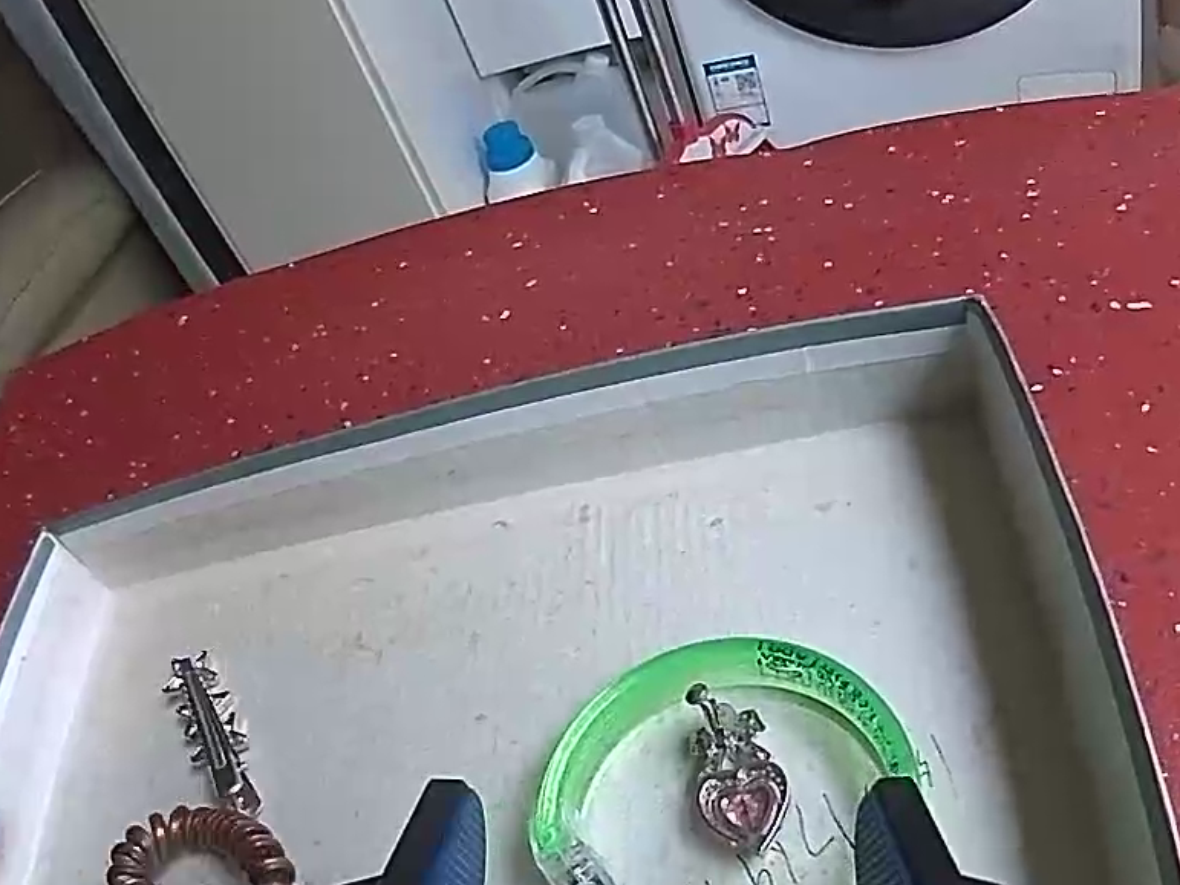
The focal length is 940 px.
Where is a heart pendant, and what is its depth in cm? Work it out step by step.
Pixel: (736, 790)
Edge pixels: (735, 707), (744, 854)
Size in pixels = √((744 - 735)² + (854 - 707)²) = 147 px
Physical size ≈ 3.0 cm
Distance = focal length · physical size / size in pixels = 940 · 3.0 / 147 = 19.2 cm
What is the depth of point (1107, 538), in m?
0.203
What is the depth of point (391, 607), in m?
0.245
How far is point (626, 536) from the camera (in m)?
0.236
